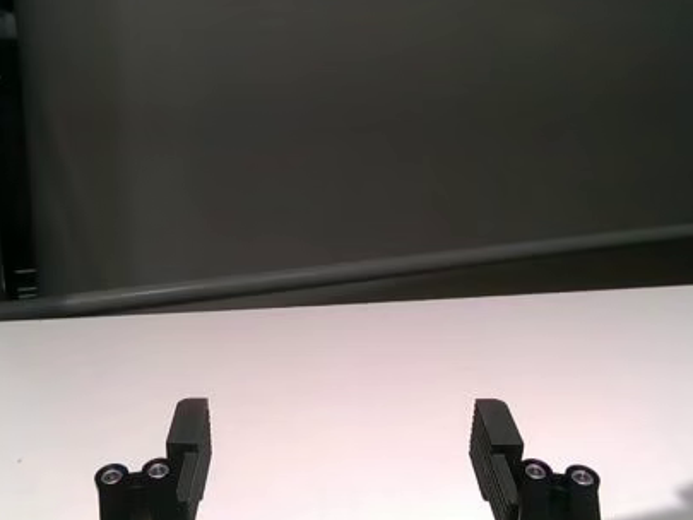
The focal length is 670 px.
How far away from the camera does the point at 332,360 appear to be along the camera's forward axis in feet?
1.32

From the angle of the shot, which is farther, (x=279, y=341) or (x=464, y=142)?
(x=464, y=142)

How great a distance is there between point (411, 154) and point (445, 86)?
4.21 inches

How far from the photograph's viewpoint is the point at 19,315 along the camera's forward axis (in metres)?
0.64

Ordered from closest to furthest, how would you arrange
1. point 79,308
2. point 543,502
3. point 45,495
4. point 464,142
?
point 543,502 → point 45,495 → point 79,308 → point 464,142

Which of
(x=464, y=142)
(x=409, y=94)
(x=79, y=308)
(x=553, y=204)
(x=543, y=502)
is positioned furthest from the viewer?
(x=553, y=204)

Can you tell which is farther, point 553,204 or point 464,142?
point 553,204

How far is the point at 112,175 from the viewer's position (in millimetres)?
812

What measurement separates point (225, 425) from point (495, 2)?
776mm

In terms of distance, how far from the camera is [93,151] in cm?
79.4

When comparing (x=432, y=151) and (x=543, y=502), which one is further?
(x=432, y=151)

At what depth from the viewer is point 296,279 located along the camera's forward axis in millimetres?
780

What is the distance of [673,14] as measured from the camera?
107.2 cm

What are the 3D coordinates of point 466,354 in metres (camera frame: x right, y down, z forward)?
(0.073, 0.058, 0.421)

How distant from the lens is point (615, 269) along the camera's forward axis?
1.26 m

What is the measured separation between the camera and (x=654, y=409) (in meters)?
0.39

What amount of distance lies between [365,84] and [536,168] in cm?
35.1

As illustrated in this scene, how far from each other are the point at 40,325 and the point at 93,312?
10.72 inches

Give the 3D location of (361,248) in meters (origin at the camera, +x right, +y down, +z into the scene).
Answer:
(0.022, -0.017, 1.013)

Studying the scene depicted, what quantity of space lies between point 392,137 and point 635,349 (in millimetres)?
566

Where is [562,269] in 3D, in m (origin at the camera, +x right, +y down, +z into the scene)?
(0.375, 0.016, 1.193)

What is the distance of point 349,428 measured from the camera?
0.35 metres

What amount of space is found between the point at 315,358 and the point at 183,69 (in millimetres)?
511
